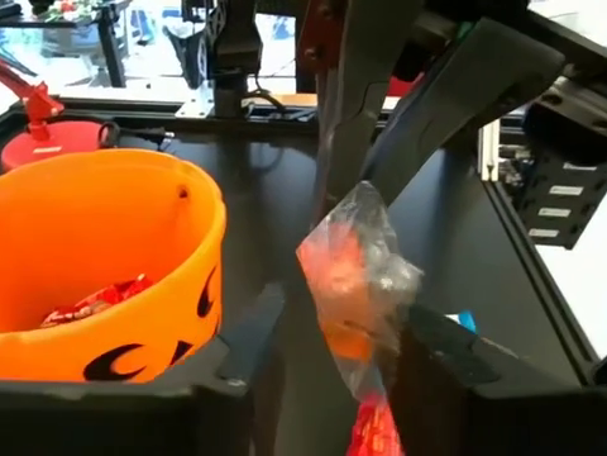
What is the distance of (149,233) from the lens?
0.324m

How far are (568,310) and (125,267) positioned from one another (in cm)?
38.8

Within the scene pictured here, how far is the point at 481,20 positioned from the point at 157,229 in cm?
27.3

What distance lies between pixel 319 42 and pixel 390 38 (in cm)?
3.6

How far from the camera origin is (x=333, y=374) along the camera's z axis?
1.039 ft

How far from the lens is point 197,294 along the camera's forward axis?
0.744ft

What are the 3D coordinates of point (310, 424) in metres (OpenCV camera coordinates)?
(0.004, 0.138, 0.285)

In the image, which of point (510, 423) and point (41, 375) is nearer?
point (510, 423)

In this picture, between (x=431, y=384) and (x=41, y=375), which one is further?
(x=41, y=375)

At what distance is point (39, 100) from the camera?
0.512 meters

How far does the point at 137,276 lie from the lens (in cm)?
33.8

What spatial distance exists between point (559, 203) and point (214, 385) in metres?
0.739

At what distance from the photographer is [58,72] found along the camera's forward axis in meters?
2.884

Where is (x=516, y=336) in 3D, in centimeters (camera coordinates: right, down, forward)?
(17.8, 9.1, 35.2)

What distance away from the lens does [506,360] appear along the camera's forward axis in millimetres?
65

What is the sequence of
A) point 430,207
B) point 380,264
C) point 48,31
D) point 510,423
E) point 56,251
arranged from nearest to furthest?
point 510,423 → point 380,264 → point 56,251 → point 430,207 → point 48,31

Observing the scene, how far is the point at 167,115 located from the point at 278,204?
287mm

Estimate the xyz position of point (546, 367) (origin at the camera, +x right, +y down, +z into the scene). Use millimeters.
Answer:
(190, 110, 329)

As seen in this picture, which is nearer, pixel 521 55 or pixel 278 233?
pixel 521 55

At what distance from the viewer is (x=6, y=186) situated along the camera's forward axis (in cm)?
26.8

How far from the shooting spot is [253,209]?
1.579 ft

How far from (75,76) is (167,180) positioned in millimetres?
3188

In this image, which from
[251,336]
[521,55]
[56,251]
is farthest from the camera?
[56,251]
